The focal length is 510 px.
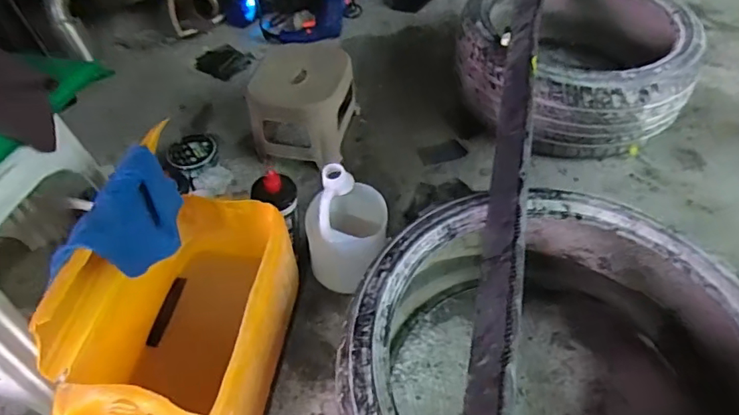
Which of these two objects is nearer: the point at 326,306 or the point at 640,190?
the point at 326,306

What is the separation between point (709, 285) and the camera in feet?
2.497

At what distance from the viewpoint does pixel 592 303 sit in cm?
99.2

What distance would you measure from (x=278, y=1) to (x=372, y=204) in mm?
962

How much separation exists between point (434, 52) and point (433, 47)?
0.024 metres

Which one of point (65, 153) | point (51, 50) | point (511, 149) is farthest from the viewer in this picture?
point (51, 50)

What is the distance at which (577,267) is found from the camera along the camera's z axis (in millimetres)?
1003

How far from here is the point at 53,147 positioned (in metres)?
0.708

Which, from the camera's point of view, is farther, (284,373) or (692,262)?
(284,373)

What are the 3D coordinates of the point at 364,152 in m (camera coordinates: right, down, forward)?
(-0.013, -0.138, 1.295)

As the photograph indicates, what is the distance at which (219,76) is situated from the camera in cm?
149.7

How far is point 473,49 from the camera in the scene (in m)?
1.227

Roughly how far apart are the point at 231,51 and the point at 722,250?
1.381 meters

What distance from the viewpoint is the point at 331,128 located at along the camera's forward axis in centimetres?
119.7

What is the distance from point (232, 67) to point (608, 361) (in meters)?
1.242

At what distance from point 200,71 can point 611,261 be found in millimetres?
1213

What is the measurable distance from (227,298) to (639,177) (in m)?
0.987

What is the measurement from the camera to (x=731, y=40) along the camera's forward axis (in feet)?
5.149

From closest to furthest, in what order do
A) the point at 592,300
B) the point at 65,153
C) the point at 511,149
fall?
the point at 65,153
the point at 511,149
the point at 592,300

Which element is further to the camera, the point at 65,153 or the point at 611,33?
the point at 611,33

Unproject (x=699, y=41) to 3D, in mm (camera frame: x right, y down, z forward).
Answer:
(758, -383, 1175)

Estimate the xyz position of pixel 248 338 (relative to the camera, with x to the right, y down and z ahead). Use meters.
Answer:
(-0.173, 0.186, 0.726)

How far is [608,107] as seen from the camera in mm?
1122
